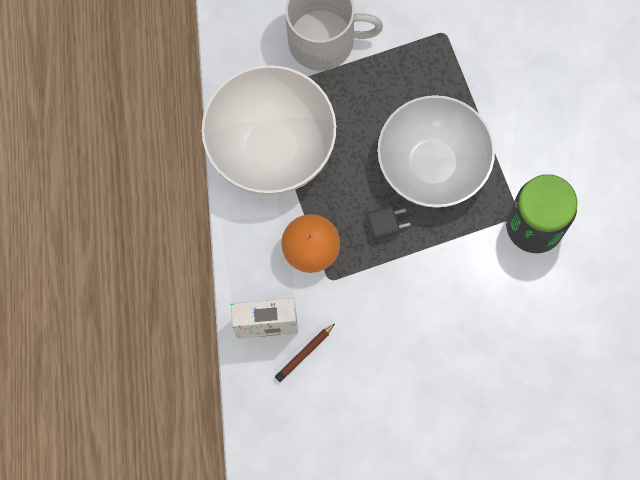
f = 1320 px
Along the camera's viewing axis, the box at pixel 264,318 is 155 cm out.
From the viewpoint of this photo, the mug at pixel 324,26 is 173 cm away.
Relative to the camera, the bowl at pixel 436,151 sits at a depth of 168 cm.
